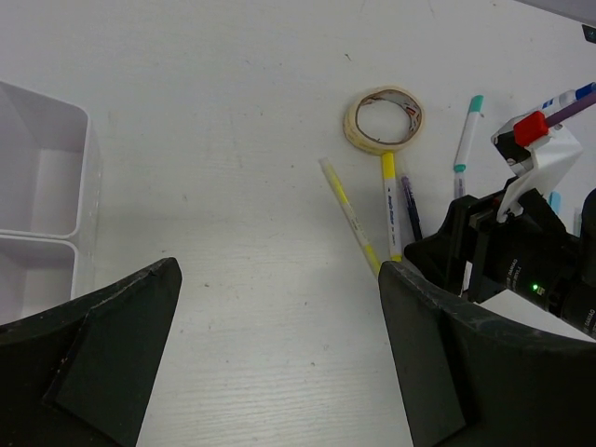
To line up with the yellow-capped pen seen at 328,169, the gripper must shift right.
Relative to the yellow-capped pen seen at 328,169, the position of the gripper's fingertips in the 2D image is lower.
